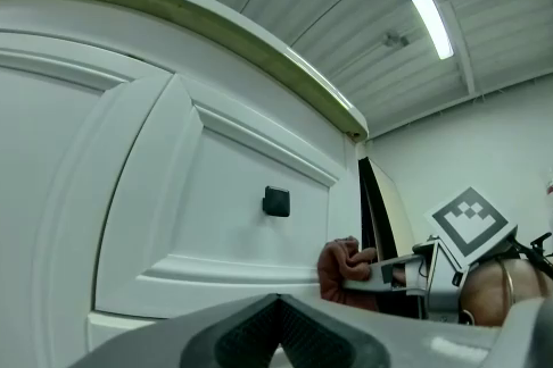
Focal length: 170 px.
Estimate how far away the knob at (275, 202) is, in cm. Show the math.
Actual size ≈ 2.9 cm
Edge pixels: (275, 187), (275, 216)
Size in pixels = 216 - 187 = 29 px
Depth = focal length × actual size / size in pixels = 170 × 2.9 / 29 = 17.0 cm
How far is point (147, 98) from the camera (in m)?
0.120
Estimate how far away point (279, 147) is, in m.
0.201
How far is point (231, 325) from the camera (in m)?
0.068
